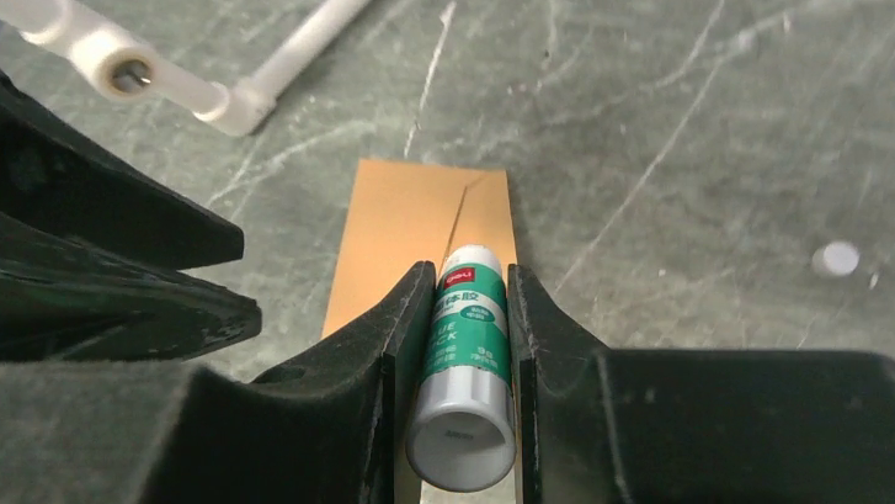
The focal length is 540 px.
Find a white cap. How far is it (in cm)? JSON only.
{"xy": [836, 259], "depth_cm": 34.4}
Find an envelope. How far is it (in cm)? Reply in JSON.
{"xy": [426, 210], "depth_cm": 41.3}
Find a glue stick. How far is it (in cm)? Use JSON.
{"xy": [458, 438], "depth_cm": 9.5}
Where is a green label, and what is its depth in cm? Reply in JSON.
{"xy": [469, 319], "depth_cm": 11.7}
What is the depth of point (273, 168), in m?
0.455
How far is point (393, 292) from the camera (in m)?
0.116
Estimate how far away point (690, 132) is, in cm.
38.4
